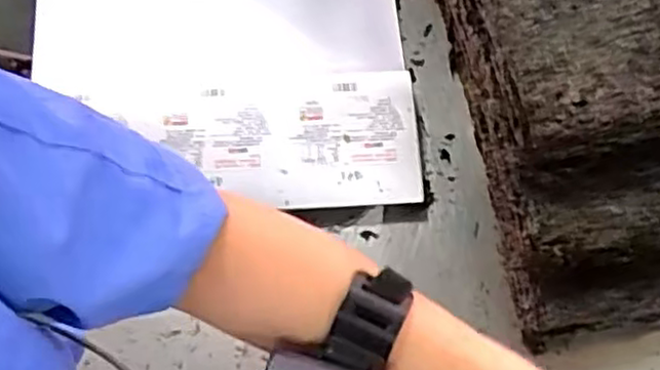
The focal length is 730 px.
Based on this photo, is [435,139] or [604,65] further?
[435,139]

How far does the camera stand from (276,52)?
0.923 meters

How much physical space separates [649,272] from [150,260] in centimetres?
57.8

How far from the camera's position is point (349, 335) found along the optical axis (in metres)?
0.409

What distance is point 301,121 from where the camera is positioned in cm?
85.8

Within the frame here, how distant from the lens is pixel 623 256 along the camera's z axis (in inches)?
29.74

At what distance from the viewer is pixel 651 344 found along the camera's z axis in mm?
801

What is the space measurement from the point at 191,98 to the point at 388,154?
237mm

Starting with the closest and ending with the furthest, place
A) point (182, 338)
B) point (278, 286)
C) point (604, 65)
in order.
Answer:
1. point (278, 286)
2. point (604, 65)
3. point (182, 338)

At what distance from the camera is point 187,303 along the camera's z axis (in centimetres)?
43.6

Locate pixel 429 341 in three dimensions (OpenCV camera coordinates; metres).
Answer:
(0.054, 0.084, 0.403)

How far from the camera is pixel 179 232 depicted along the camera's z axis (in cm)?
37.6

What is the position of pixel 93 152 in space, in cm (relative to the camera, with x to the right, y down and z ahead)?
(-10.9, -1.6, 34.7)

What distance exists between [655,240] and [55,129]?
0.578 metres

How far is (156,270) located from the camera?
362 mm

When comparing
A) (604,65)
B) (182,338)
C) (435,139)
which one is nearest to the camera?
(604,65)

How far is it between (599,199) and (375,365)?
0.398m

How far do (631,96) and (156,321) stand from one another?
1.754ft

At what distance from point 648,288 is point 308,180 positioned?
381 millimetres

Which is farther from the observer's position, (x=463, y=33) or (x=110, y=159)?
(x=463, y=33)

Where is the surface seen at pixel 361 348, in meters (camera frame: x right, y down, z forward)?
(0.018, 0.089, 0.407)

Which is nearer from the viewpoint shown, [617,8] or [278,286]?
[278,286]

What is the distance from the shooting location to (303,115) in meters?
0.860
